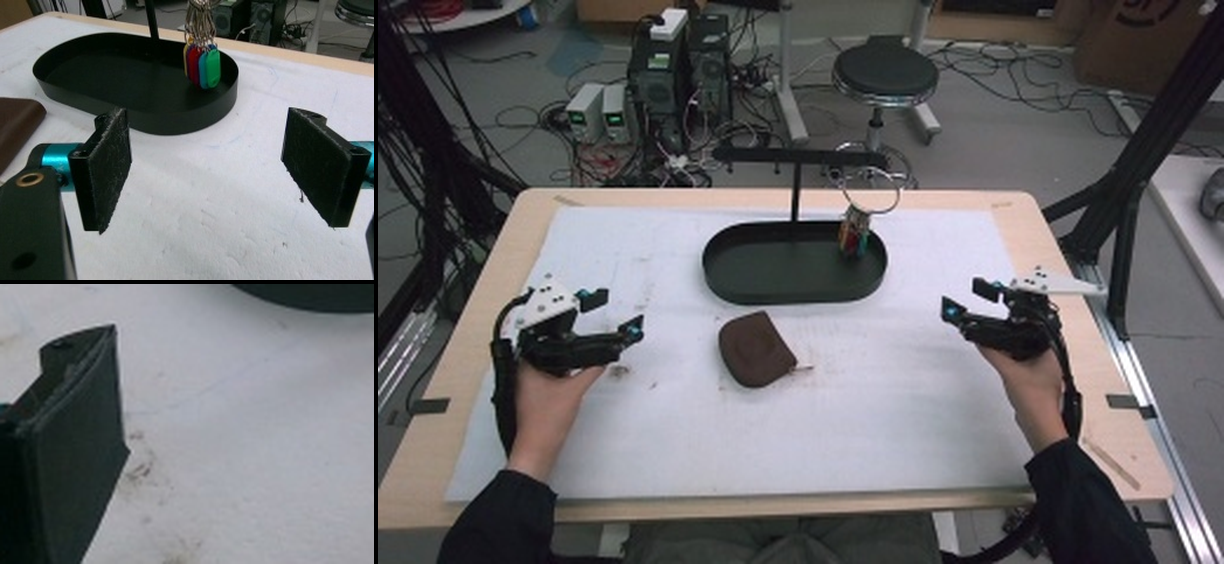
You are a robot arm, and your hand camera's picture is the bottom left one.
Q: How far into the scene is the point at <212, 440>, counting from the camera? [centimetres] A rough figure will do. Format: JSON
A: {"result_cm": 22}
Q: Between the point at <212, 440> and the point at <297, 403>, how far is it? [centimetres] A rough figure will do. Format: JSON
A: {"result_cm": 4}
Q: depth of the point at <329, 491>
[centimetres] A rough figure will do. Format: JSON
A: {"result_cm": 20}
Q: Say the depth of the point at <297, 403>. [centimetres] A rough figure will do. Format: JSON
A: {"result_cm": 22}
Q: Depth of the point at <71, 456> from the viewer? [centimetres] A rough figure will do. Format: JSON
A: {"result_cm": 9}
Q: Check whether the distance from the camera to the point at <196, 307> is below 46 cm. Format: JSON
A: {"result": true}
